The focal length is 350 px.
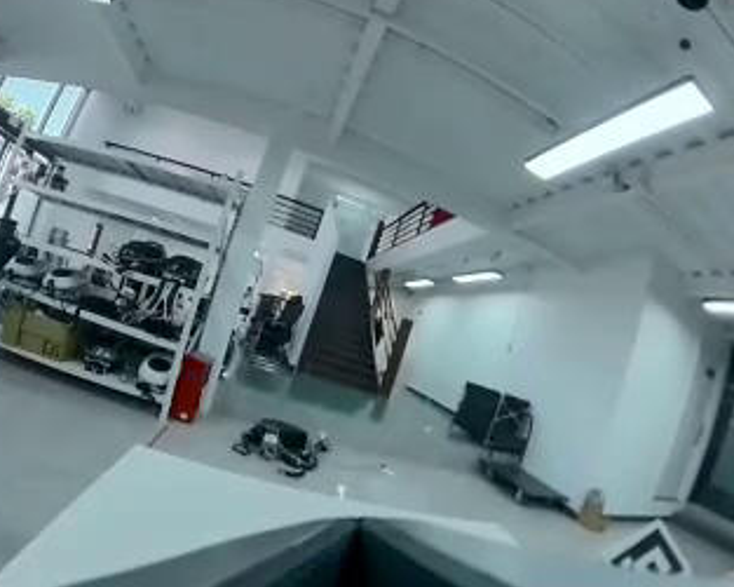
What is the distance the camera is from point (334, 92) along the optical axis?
2707 mm

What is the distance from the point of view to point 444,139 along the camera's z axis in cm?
288.1

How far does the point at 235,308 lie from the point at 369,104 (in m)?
2.01

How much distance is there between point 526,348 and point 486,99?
121.95 inches

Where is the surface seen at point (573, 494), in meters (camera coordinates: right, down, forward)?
(2.087, 1.927, 2.895)

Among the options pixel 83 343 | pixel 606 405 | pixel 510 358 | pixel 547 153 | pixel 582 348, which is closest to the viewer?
pixel 547 153

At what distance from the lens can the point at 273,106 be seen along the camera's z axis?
3044 millimetres

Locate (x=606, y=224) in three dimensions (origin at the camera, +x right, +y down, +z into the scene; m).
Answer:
(2.227, -0.695, 2.995)

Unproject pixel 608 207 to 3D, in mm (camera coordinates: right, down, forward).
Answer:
(2085, -788, 2763)

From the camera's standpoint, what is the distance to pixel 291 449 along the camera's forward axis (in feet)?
8.07

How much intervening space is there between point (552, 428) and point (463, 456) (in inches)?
41.02

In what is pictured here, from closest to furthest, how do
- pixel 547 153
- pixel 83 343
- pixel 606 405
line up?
pixel 547 153
pixel 83 343
pixel 606 405

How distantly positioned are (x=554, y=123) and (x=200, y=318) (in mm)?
3114

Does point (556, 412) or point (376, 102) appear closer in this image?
point (376, 102)

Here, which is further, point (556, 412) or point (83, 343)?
point (556, 412)

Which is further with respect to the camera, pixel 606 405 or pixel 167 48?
pixel 606 405

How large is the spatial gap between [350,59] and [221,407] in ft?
9.92

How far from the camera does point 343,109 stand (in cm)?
263.2

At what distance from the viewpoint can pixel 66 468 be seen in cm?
130.6

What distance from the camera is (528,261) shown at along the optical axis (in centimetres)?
470.9

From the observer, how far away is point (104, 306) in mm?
2300

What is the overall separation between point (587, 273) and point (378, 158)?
266.7cm

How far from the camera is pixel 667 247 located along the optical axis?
286.6 cm
